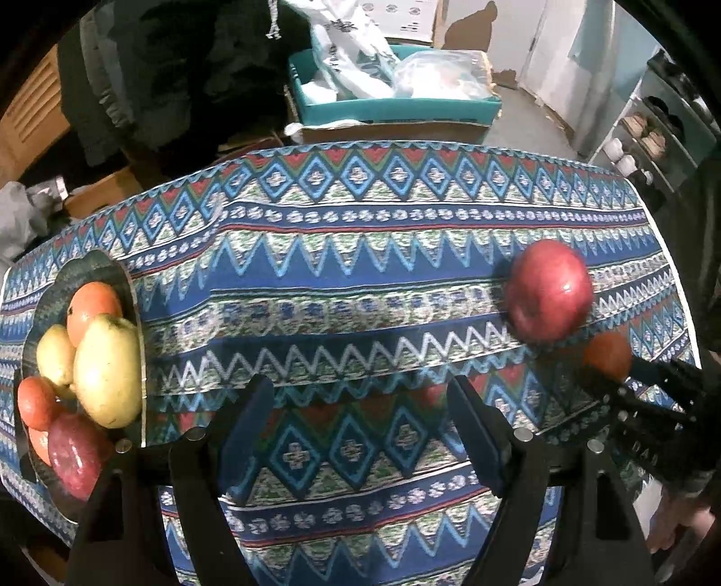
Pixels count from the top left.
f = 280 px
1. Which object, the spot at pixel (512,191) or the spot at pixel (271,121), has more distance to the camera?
the spot at pixel (271,121)
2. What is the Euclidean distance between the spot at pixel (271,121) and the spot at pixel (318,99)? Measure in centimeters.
27.7 centimetres
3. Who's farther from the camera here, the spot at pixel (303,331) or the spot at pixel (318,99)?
the spot at pixel (318,99)
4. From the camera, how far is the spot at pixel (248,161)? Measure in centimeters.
20.6 centimetres
